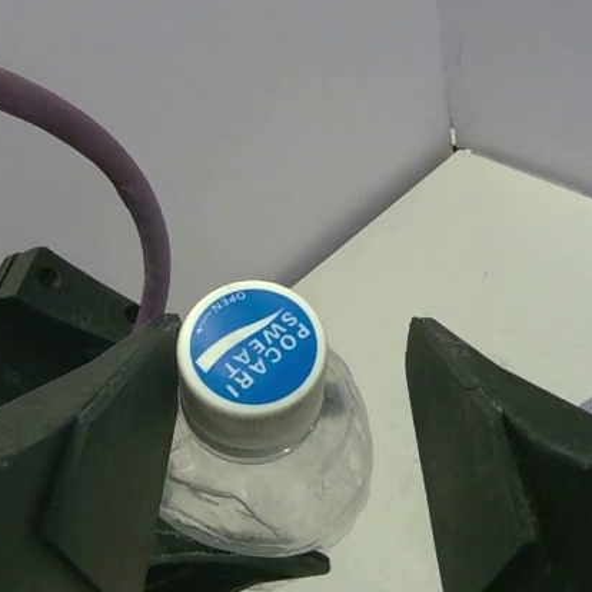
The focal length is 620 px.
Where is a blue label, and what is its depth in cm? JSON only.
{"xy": [253, 348], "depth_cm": 11.9}
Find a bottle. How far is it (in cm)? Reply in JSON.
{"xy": [266, 488], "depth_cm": 15.7}
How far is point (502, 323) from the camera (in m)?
0.71
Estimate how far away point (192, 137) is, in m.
0.66
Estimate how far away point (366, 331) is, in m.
0.75
